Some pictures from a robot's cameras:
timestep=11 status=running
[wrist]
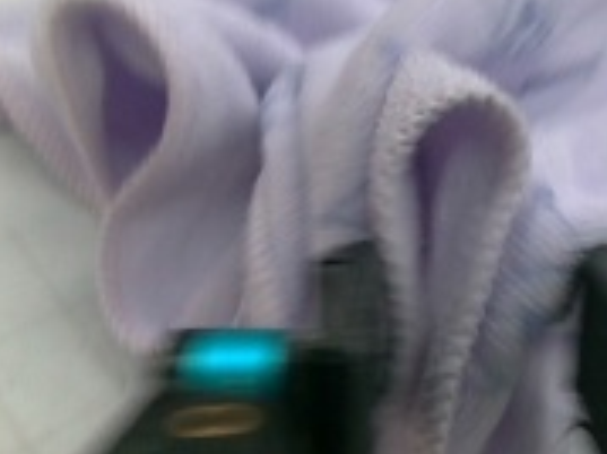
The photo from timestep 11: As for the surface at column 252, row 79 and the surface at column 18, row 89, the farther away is the surface at column 18, row 89.
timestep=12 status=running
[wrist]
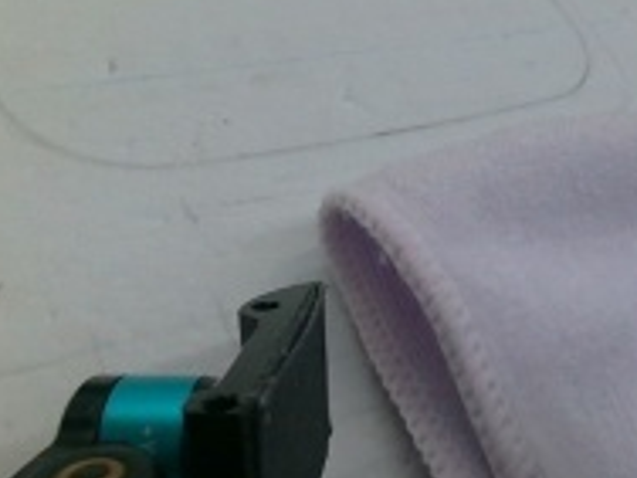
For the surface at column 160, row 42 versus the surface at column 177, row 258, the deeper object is the surface at column 160, row 42.
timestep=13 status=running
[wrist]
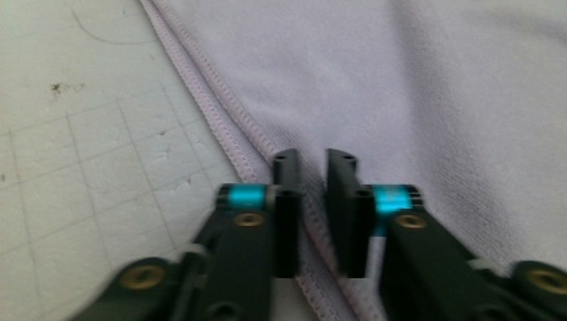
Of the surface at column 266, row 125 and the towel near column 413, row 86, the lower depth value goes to the surface at column 266, row 125.
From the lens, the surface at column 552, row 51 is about 19.1 centimeters away.
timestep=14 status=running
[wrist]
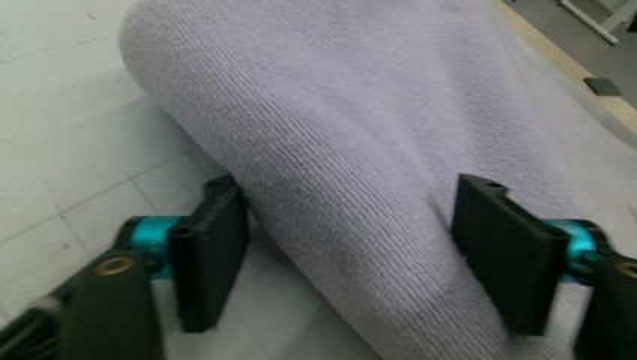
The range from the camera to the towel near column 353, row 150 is 8.1 centimeters.
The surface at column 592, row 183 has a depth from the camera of 18.9 centimeters.
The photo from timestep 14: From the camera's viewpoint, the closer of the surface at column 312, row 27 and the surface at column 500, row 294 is the surface at column 500, row 294.
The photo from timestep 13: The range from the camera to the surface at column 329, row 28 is 16.6 centimeters.
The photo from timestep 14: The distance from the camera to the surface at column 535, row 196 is 12.8 centimeters.
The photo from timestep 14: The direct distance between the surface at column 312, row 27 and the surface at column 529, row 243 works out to 8.9 centimeters.
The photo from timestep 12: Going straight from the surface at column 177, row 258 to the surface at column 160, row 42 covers 5.6 centimeters.
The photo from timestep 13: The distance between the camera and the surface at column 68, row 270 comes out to 9.1 centimeters.
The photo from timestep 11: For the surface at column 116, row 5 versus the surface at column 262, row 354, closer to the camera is the surface at column 262, row 354.
